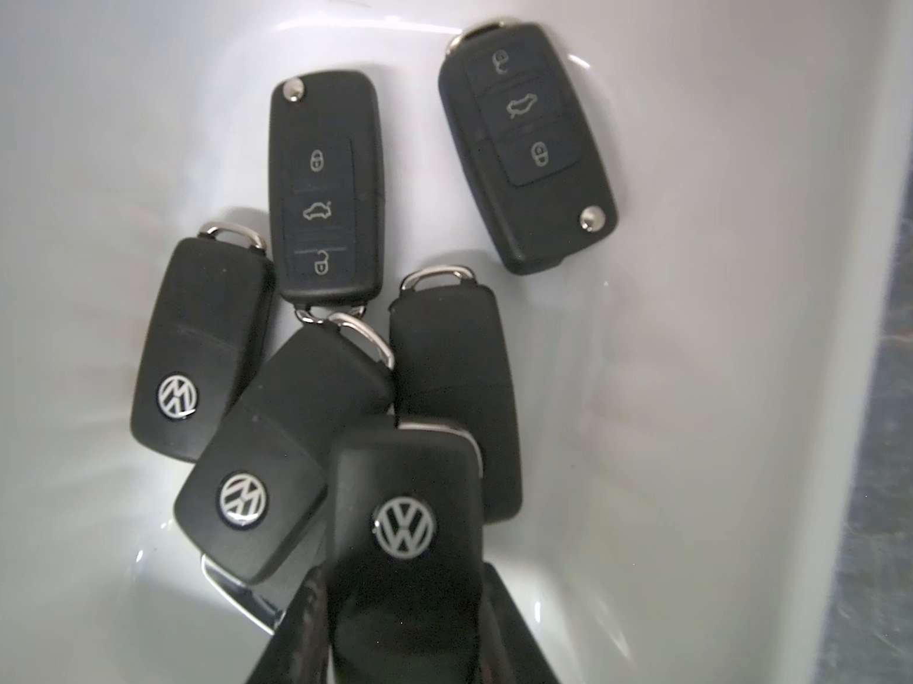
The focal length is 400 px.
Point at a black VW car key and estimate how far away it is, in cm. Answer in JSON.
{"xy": [406, 549], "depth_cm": 7.7}
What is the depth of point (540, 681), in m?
0.061
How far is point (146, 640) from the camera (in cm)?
12.8
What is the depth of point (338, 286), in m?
0.113
